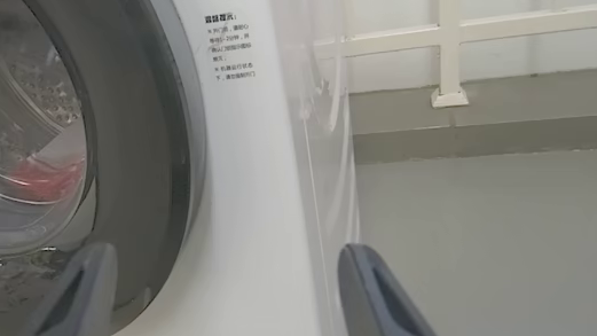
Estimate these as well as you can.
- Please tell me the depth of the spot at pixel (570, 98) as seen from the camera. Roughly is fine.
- 118 cm
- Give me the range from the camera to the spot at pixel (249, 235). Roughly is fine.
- 43 cm
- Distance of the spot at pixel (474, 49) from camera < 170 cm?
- Yes
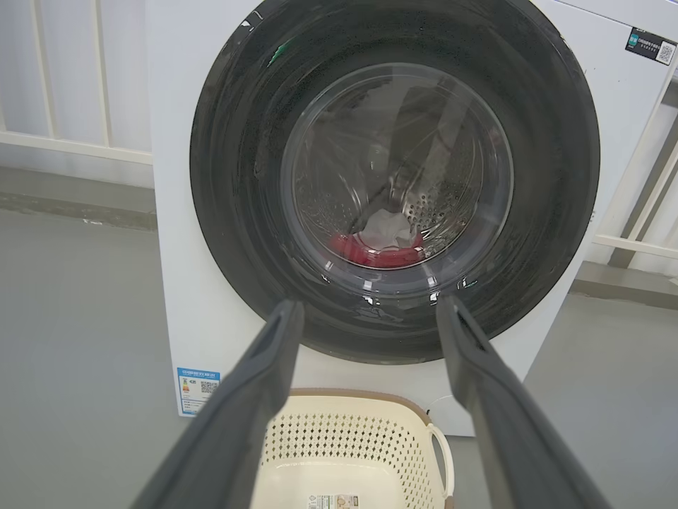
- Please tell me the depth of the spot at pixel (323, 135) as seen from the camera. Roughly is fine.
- 40 cm
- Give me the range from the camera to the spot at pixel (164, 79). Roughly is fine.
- 36 cm
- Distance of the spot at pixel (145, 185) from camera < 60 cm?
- No
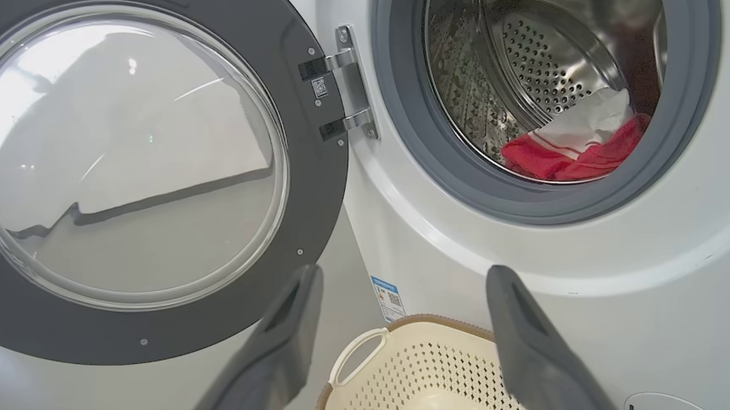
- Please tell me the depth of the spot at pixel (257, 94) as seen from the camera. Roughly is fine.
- 42 cm
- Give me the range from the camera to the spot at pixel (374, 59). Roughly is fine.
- 45 cm
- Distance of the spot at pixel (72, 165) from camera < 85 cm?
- Yes
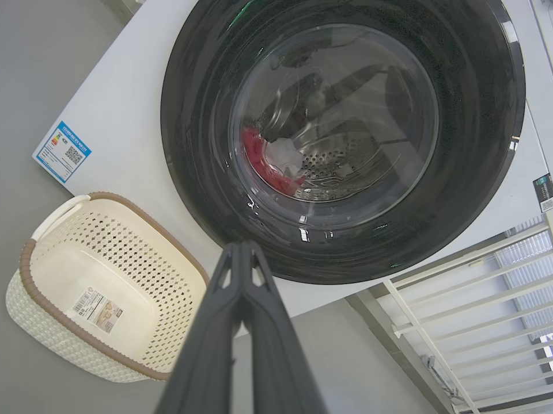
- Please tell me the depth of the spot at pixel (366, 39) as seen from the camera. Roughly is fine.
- 34 cm
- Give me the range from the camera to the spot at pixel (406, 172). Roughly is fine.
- 42 cm
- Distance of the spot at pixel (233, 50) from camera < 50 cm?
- Yes
